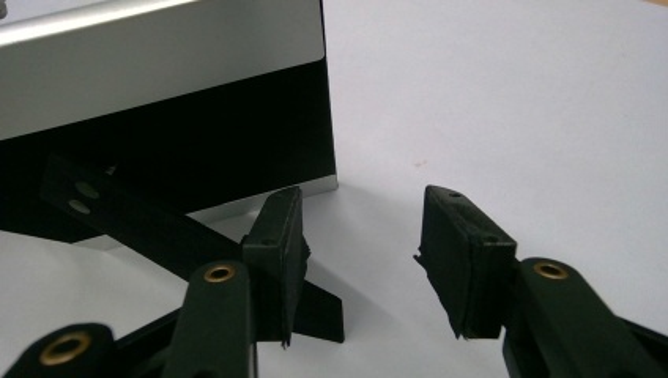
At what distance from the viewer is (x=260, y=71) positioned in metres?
0.114

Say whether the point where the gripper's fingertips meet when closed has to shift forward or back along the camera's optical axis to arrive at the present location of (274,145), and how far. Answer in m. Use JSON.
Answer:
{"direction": "forward", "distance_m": 0.043}

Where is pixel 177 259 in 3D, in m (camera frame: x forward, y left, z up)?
(0.137, 0.063, -0.028)

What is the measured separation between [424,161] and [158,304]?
7.34 inches

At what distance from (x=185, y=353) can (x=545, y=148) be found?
0.248 m

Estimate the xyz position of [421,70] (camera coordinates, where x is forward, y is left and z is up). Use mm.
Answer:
(276, -71, 96)

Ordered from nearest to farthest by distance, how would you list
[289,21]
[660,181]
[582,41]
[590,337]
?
[590,337], [289,21], [660,181], [582,41]

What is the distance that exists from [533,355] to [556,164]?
0.198 meters

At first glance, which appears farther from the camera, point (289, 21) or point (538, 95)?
point (538, 95)

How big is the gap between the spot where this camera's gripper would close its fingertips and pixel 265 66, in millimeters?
56

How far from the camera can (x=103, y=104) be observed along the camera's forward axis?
110mm

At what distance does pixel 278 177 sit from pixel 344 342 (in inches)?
3.67

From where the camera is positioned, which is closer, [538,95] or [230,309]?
[230,309]

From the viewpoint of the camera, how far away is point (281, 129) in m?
0.145

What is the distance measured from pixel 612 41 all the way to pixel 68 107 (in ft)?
1.200

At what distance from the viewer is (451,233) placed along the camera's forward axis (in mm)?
80

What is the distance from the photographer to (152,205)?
5.27 inches

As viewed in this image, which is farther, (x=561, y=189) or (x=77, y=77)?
(x=561, y=189)

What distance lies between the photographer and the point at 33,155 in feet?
0.407

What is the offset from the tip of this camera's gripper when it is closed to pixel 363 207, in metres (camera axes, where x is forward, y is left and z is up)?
(0.105, -0.010, -0.005)

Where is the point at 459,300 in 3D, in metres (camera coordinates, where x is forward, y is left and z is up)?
(0.076, -0.028, -0.025)

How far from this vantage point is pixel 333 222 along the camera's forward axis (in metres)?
0.213

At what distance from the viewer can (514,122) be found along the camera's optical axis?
24.3 cm

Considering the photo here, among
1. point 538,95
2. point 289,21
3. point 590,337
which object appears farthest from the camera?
point 538,95

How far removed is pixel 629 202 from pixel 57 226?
32.4 cm

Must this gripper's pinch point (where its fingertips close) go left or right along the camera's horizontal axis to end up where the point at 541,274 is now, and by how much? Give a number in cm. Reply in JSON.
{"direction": "right", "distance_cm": 3.1}

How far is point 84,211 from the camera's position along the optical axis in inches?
5.51
